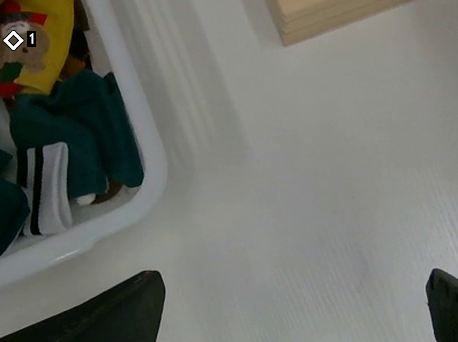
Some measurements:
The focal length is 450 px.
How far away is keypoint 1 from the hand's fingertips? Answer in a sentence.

The gap is 12.1 in.

